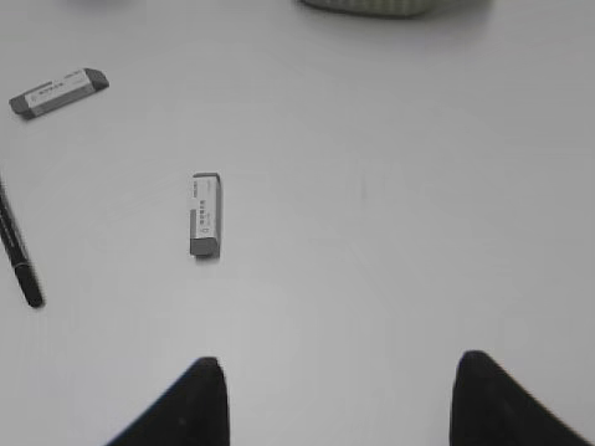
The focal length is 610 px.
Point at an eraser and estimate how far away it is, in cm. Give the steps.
Position in the image: (81, 83)
Edges: (14, 111), (102, 74)
Apparent size = sqrt((102 - 14)^2 + (111 - 74)^2) = 95 px
Actual size ≈ 6.2 cm
Depth = focal length * actual size / apparent size = 610 * 6.2 / 95 = 39.8 cm
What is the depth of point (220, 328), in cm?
34.9
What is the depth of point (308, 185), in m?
0.39
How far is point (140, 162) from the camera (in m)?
0.40
